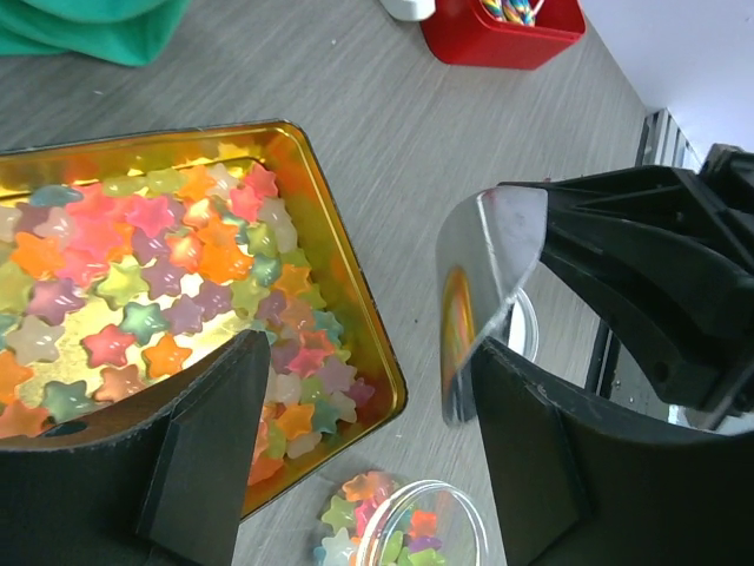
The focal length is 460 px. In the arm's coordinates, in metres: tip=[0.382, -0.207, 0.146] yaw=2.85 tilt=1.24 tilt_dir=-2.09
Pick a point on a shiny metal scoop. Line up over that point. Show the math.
Shiny metal scoop: pixel (490, 241)
Where the gripper would land: (238, 376)
Gap right in the image ~ 0.041 m
Gap up in the image ~ 0.037 m
Image right, in the arm's axes = (cos(yaw), sin(yaw)) = (cos(2.85), sin(2.85)) = (-0.958, 0.287)
Image up, in the arm's axes = (-sin(yaw), cos(yaw)) = (-0.287, -0.958)
Move = gap right * image right + gap up * image up = 0.041 * (-0.958, 0.287) + 0.037 * (-0.287, -0.958) = (-0.050, -0.024) m
Goal = tip + move = (0.382, -0.207) + (-0.050, -0.024) = (0.332, -0.231) m
Length of the move = sqrt((-0.050)**2 + (-0.024)**2) = 0.055 m
Already lined up (within 0.02 m)? 0.055 >= 0.02, so no
